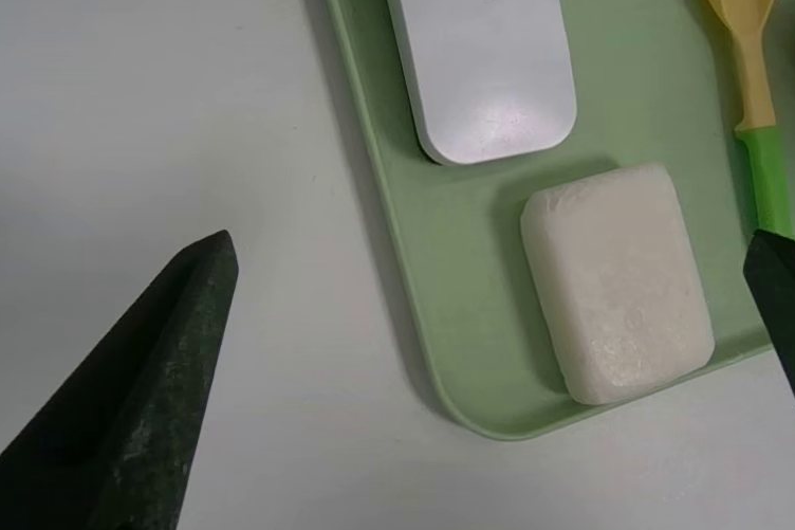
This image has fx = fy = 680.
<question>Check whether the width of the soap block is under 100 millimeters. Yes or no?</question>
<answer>Yes</answer>
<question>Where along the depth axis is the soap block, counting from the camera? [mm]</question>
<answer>About 258 millimeters.</answer>
